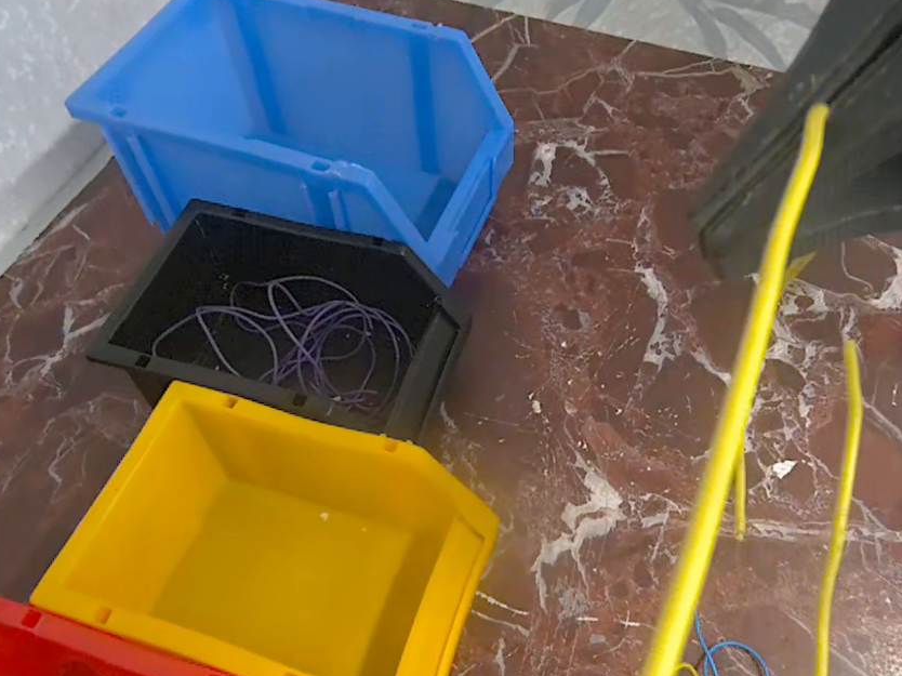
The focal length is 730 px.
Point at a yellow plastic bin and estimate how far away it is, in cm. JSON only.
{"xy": [277, 543], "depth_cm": 41.9}
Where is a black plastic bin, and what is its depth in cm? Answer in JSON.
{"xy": [227, 246], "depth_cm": 46.8}
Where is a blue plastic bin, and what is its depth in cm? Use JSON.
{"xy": [292, 106], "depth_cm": 57.6}
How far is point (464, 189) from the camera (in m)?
0.501
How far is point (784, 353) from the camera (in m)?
0.504
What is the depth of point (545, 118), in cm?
63.1
